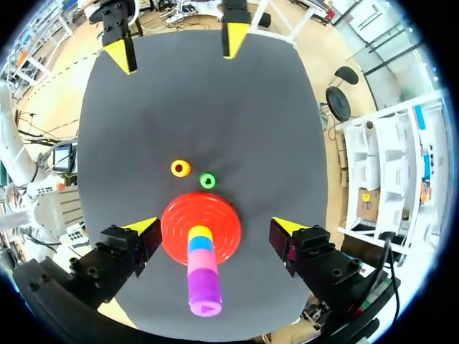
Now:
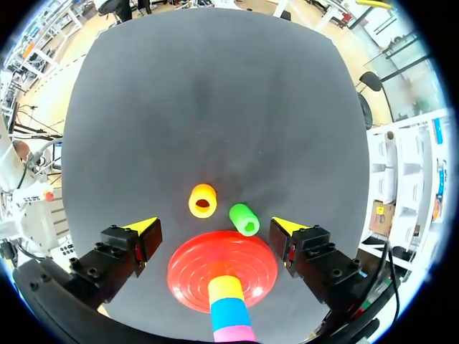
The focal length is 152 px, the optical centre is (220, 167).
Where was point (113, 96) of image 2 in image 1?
[120, 106]
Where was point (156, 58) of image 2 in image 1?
[148, 78]
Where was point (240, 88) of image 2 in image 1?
[205, 97]
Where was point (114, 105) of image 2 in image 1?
[121, 112]
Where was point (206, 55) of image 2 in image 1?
[183, 75]
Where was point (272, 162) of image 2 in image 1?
[227, 145]
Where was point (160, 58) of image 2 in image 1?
[151, 78]
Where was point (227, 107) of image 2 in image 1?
[196, 111]
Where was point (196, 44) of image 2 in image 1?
[176, 67]
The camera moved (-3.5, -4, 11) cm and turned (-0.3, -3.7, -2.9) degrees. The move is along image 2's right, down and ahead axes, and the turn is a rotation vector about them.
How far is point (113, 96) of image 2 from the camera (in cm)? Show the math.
Match in image 1: (120, 106)
Lens distortion: too large to triangulate
Estimated depth: about 18.5 cm
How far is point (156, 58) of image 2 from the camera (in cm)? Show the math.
Match in image 1: (148, 78)
Lens distortion: too large to triangulate
Estimated depth: about 19.2 cm
